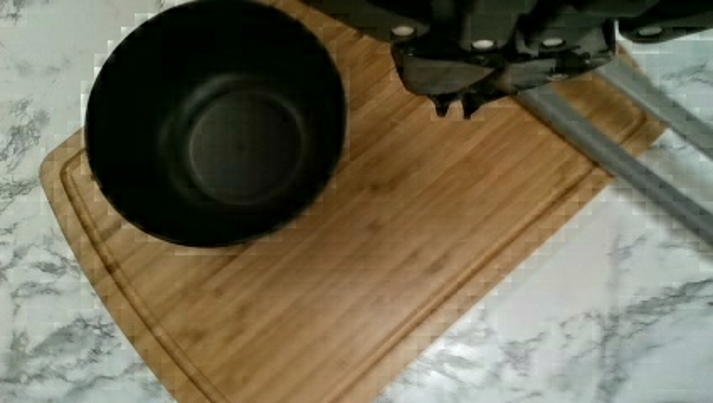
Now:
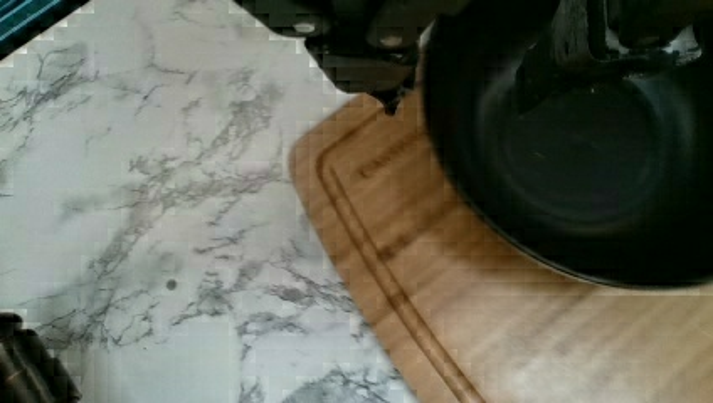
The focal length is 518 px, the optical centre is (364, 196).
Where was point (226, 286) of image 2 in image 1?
[3, 264]
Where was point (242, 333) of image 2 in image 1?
[14, 296]
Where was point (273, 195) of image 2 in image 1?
[39, 196]
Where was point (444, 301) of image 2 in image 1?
[144, 265]
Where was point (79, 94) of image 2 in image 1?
out of view
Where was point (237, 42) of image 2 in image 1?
[18, 80]
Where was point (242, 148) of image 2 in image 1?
[18, 161]
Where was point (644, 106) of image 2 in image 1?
[289, 121]
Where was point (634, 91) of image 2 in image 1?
[283, 111]
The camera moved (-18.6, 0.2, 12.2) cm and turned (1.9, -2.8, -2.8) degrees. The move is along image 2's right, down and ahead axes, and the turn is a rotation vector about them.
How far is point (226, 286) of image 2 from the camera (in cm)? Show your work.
Same point in image 1: (3, 264)
Lens distortion: small
Corrected for the turn = (3, 264) rotated by (-1.9, 2.8, 2.8) degrees = (35, 262)
Parallax in x = 35 - 226 = -191 px
Pixels from centre = 35 - 364 = -329 px
Depth = (focal length * move right - pixels from centre * move ahead) / parallax = (518 * (-18.6) - (-329) * 12.2) / (-191) = (-9634.8 - (-4013.8)) / (-191) = -5621 / (-191) = 29.4 cm
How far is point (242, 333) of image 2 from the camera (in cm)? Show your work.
Same point in image 1: (14, 296)
Lens distortion: small
Corrected for the turn = (14, 296) rotated by (-1.9, 2.8, 2.8) degrees = (43, 294)
Parallax in x = 43 - 242 = -199 px
Pixels from centre = 43 - 364 = -321 px
Depth = (focal length * move right - pixels from centre * move ahead) / parallax = (518 * (-18.6) - (-321) * 12.2) / (-199) = (-9634.8 - (-3916.2)) / (-199) = -5718.6 / (-199) = 28.7 cm
